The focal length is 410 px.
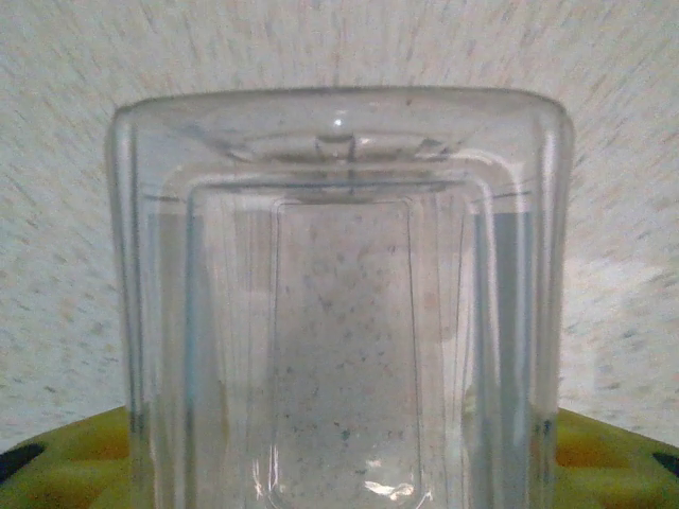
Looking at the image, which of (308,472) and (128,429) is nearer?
(128,429)

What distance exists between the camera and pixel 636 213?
0.18 m

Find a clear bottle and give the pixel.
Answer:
(340, 298)

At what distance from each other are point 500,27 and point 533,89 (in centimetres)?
3.4

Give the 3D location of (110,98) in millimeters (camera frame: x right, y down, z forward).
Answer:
(-107, -73, 191)

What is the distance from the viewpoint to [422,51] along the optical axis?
0.19 m

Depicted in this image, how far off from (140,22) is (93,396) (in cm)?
17.3

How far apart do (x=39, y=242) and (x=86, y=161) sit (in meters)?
0.04

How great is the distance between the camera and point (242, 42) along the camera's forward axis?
7.59 inches

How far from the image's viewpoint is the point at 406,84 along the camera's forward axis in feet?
0.62

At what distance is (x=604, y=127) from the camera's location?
0.603ft

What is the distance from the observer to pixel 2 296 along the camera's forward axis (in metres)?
0.18

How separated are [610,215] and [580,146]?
33 millimetres

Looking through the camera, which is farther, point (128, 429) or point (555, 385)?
point (555, 385)

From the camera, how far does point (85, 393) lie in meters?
0.17

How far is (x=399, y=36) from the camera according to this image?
7.53 inches

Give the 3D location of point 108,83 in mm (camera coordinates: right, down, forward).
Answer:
(-108, -80, 192)

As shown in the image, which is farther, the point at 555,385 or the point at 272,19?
the point at 272,19
